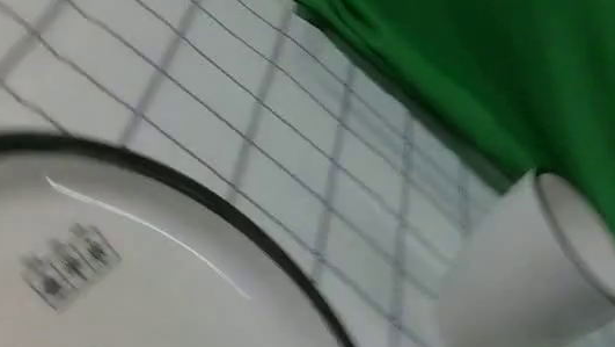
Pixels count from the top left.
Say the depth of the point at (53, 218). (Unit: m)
0.322 m

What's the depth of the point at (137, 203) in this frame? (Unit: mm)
342 mm

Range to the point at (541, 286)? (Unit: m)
0.428 m

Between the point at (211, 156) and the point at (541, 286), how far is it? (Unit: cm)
14.5 cm

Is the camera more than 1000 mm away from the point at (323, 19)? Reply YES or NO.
NO

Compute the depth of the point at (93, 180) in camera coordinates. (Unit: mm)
330 mm

